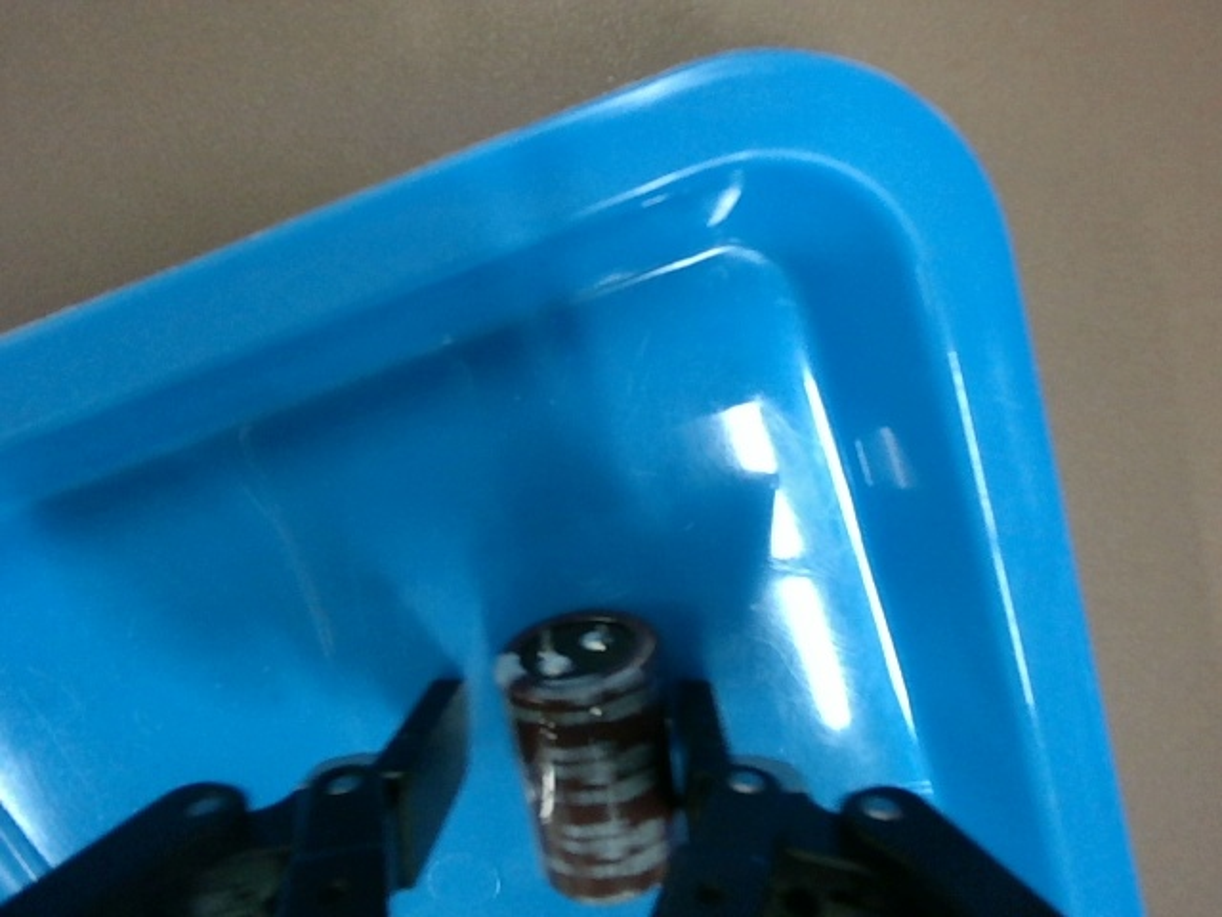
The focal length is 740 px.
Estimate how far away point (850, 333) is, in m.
0.121
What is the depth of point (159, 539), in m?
0.141
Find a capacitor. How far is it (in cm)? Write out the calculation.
Location: (579, 677)
Edges: (523, 775), (664, 739)
Size in the image = √((664 − 523)² + (775 − 739)²) = 146 px
Actual size ≈ 2.7 cm
Depth = focal length × actual size ÷ size in the image = 740 × 2.7 ÷ 146 = 13.7 cm
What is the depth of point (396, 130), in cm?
12.6
